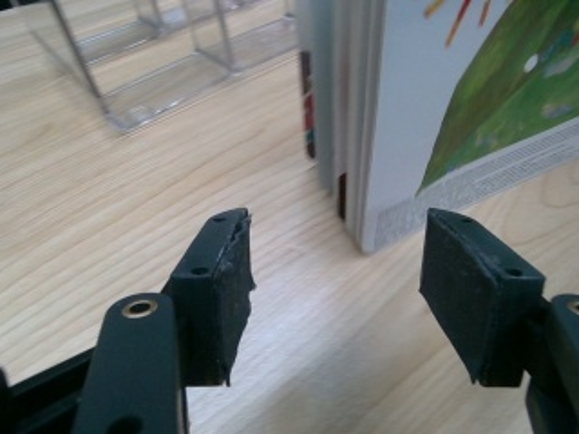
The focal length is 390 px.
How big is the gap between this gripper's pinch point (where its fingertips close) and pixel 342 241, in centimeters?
4.9

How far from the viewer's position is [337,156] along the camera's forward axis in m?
0.148

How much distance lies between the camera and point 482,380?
2.89 inches

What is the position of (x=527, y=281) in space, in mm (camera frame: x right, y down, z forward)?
(41, 11, 66)

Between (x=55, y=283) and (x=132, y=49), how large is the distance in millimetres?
206

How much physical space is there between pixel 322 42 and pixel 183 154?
10.5cm

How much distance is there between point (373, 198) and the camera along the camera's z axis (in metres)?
0.136

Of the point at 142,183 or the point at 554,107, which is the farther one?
the point at 142,183

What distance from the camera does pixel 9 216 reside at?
0.617 feet

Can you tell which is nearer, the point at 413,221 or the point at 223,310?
the point at 223,310

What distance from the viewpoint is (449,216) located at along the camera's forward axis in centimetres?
9.1

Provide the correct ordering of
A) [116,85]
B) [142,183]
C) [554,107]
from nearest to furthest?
[554,107], [142,183], [116,85]

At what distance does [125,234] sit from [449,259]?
139 millimetres

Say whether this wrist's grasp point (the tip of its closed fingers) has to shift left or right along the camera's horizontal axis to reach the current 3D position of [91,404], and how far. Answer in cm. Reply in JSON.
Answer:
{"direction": "left", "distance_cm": 3.7}

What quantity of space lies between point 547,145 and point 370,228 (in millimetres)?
89

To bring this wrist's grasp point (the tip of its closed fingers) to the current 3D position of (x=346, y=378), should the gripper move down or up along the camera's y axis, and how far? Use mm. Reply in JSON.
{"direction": "down", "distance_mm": 44}

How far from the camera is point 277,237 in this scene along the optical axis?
0.165m

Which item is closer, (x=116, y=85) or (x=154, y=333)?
(x=154, y=333)

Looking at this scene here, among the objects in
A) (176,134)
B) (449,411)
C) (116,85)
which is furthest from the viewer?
(116,85)

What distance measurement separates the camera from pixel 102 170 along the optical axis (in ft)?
0.671

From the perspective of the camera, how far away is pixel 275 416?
0.119 meters

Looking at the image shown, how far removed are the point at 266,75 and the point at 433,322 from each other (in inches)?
7.41

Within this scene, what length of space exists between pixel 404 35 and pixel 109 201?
0.151 meters

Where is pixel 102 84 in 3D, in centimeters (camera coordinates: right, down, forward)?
(-12.6, -8.9, 26.6)

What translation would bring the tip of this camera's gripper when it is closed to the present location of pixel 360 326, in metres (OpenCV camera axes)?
(0.013, 0.030, 0.022)

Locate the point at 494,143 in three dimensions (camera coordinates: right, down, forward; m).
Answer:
(0.078, -0.028, 0.147)

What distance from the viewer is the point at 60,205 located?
0.624ft
